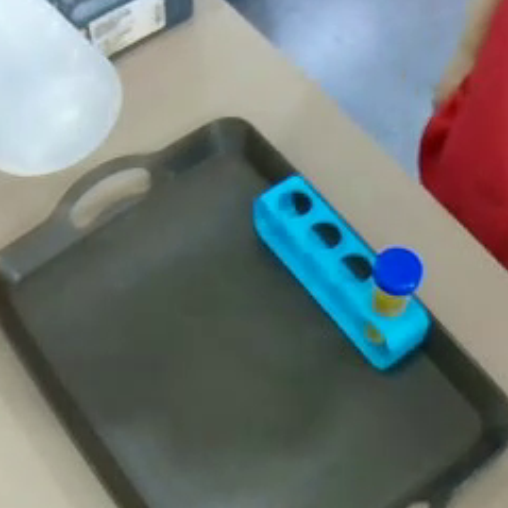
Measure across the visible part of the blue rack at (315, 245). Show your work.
Real size ~ 17.2 cm
Edge pixels: (266, 193), (412, 351)
Size in the image = sqrt((412 - 266)**2 + (351 - 193)**2) = 215 px
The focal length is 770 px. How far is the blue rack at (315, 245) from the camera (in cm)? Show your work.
Distance from the camera = focal length * real size / size in the image = 770 * 17.2 / 215 = 61.6 cm
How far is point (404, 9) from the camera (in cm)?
207.1
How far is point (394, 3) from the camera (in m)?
2.081
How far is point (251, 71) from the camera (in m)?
0.753
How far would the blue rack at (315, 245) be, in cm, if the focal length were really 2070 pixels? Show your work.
Distance from the camera = focal length * real size / size in the image = 2070 * 17.2 / 215 = 165.6 cm
